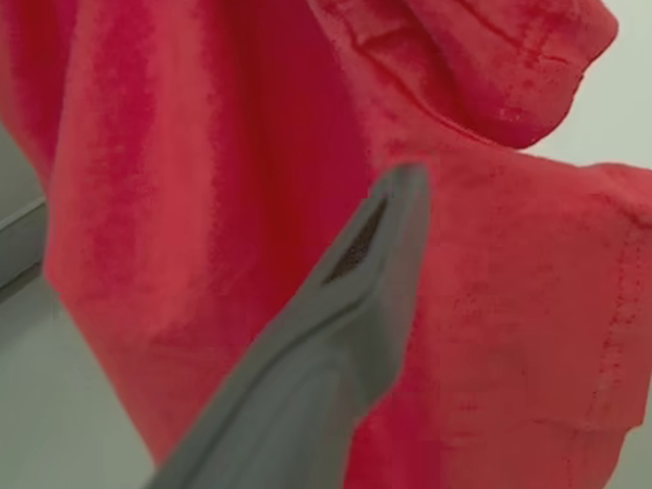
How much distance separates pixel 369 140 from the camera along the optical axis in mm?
157

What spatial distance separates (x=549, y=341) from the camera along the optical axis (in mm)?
180

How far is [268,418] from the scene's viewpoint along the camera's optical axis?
0.08 metres

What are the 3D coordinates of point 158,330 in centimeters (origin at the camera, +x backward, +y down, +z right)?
(-16.4, 1.6, -3.1)

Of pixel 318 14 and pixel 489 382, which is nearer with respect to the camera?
pixel 318 14

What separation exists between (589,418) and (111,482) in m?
0.70

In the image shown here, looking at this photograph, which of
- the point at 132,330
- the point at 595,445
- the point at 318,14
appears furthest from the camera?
the point at 595,445

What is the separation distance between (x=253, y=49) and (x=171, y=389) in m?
0.07

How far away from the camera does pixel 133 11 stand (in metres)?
0.16

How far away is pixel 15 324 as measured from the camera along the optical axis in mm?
1110

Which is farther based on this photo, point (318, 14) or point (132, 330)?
point (132, 330)

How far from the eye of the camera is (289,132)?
0.16 metres

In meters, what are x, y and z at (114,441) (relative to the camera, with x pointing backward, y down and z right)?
(-0.872, 0.197, -0.204)

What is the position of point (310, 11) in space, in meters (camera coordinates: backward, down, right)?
(-0.153, -0.047, -0.003)

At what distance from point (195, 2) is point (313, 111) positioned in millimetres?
31

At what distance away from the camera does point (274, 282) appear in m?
0.16

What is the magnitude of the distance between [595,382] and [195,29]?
5.05 inches

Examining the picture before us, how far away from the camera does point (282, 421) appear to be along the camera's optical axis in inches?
3.02

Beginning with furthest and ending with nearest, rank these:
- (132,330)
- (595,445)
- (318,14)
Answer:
(595,445), (132,330), (318,14)

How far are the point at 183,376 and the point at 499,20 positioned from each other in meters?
0.10

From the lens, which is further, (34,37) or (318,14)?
(34,37)

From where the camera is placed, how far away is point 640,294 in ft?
0.60

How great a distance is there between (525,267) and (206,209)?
6.9 cm
